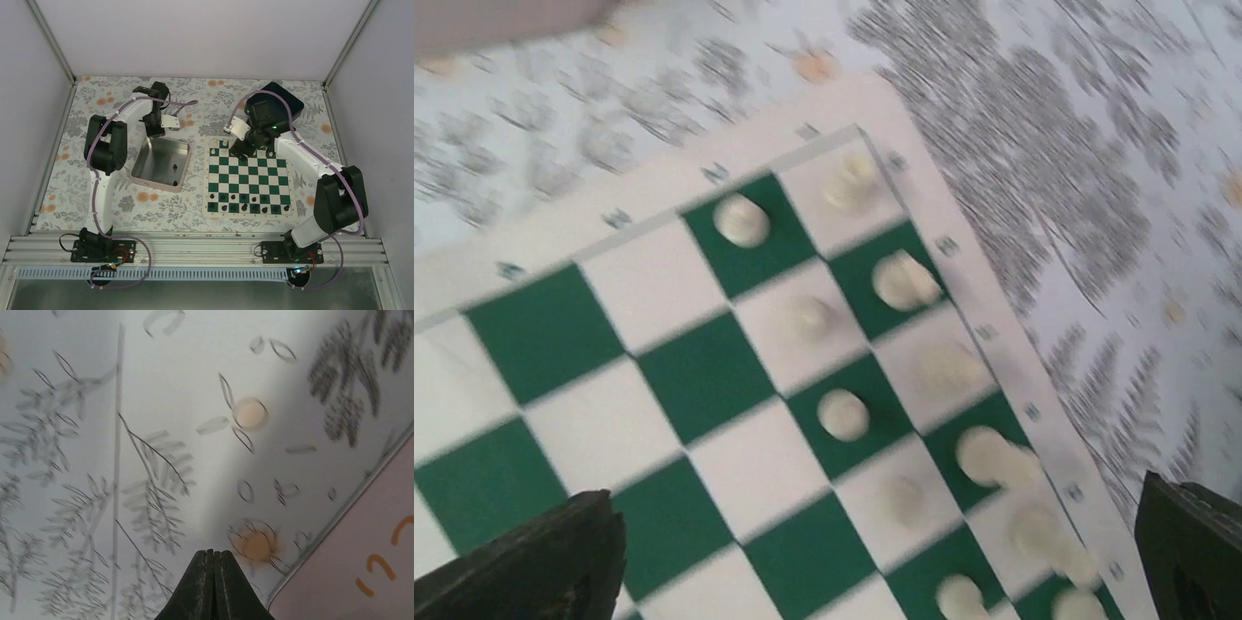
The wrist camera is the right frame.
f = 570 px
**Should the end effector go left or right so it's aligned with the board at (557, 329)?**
Left.

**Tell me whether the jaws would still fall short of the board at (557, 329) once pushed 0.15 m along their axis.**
No.

